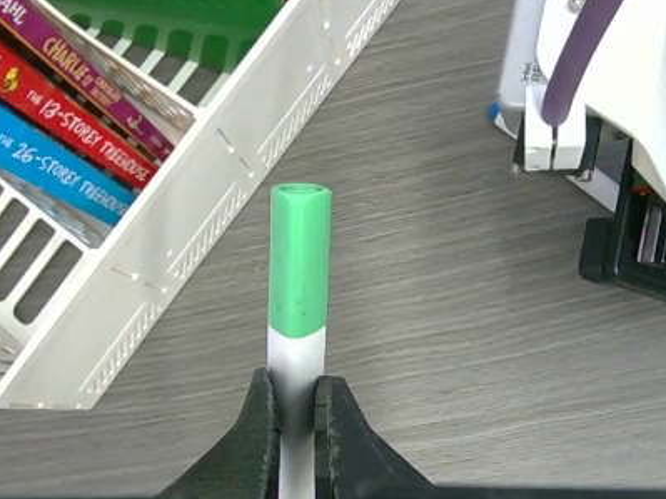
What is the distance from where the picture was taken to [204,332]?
1.207 ft

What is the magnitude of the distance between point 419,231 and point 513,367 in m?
0.09

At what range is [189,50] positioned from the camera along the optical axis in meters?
0.40

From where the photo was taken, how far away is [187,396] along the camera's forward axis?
361 mm

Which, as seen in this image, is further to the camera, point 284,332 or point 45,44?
point 45,44

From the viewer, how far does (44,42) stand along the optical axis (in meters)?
0.27

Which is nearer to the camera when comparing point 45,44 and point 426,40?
point 45,44

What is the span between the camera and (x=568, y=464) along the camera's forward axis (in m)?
0.32

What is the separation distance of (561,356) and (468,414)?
0.06m

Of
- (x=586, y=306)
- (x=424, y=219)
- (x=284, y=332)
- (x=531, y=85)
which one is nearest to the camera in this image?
(x=284, y=332)

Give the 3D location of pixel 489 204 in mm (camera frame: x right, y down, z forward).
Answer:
(85, -24, 362)

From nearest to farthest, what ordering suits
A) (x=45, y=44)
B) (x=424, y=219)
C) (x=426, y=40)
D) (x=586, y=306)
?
(x=45, y=44)
(x=586, y=306)
(x=424, y=219)
(x=426, y=40)

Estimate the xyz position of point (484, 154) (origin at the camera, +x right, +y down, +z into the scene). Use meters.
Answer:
(0.084, -0.052, 0.369)

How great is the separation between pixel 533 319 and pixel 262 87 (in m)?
0.18

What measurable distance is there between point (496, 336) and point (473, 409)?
40 millimetres

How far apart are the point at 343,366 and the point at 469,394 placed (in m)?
0.07

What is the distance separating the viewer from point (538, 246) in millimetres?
352

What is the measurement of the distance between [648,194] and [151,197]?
7.95 inches

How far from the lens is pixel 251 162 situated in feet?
1.18

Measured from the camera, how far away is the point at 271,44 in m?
0.31

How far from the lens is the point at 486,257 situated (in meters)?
0.35

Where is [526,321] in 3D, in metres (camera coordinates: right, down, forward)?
(0.101, 0.038, 0.343)

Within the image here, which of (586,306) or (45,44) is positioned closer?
(45,44)
